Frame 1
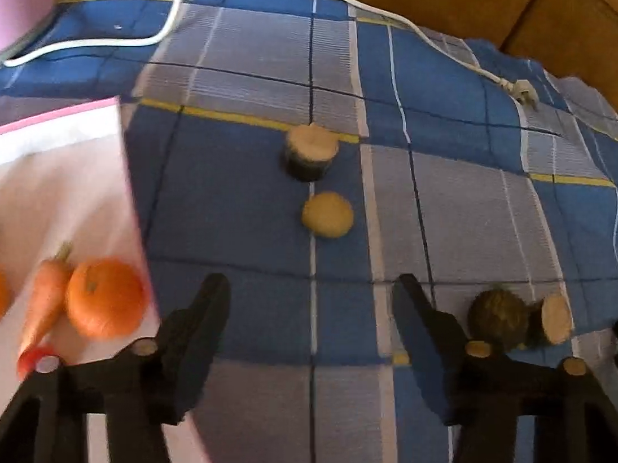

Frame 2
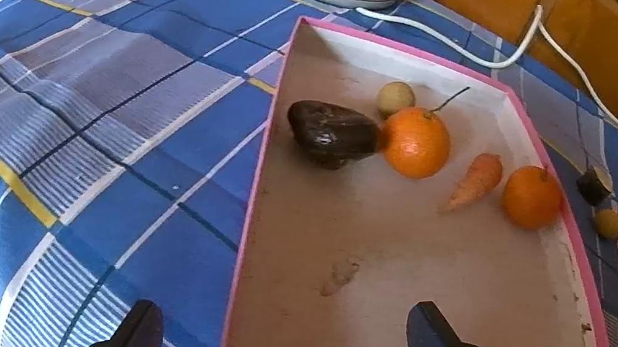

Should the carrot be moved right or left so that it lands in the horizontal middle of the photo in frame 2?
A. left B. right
A. left
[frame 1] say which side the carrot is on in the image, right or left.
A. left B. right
A. left
